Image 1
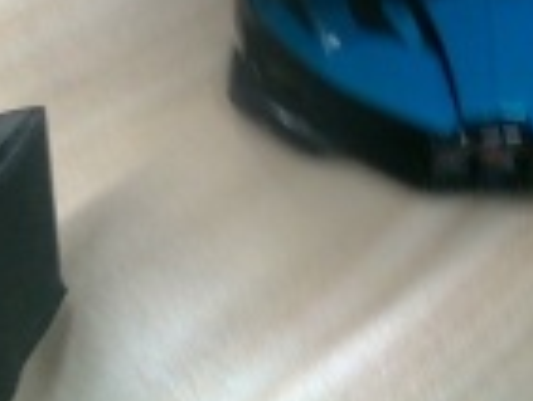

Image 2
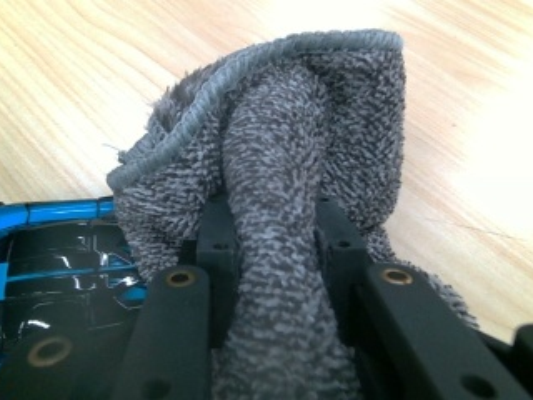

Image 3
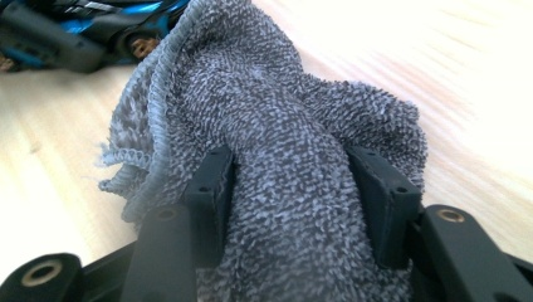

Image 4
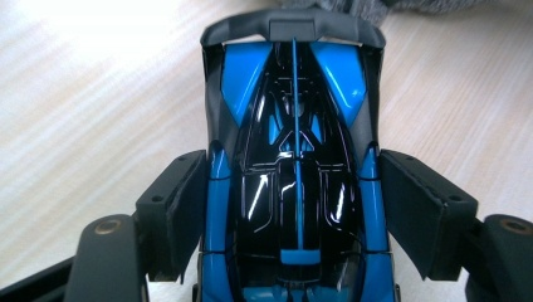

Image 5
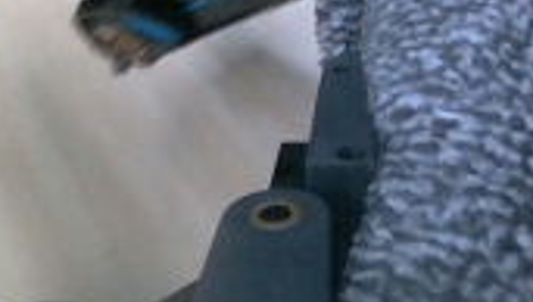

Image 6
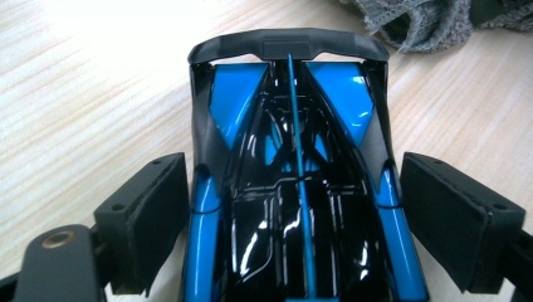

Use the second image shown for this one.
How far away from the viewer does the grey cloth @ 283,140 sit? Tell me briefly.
About 80 mm.
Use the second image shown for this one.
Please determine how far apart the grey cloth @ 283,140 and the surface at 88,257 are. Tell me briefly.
About 67 mm apart.
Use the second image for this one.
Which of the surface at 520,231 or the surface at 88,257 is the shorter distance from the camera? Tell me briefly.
the surface at 88,257
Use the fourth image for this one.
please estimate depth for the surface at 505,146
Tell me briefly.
I'd estimate 139 mm.
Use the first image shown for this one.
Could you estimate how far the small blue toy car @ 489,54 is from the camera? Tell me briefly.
Around 98 mm.
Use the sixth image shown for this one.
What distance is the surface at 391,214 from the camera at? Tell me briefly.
It's 68 mm away.
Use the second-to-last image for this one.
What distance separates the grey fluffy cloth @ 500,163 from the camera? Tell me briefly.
Looks like 65 mm.
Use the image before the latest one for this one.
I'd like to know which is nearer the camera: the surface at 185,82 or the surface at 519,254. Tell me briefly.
The surface at 519,254, by the look of it.
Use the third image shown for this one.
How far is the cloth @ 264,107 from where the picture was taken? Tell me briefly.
That's 90 mm.
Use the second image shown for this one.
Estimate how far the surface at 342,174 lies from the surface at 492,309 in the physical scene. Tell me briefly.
I get 109 mm.
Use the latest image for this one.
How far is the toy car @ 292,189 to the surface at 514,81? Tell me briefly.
Around 140 mm.
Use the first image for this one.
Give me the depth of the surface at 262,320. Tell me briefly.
107 mm.
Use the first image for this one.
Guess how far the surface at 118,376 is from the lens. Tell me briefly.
Roughly 104 mm.
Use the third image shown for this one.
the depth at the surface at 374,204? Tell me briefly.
Maybe 74 mm.
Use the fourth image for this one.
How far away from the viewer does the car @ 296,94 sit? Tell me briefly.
Roughly 91 mm.
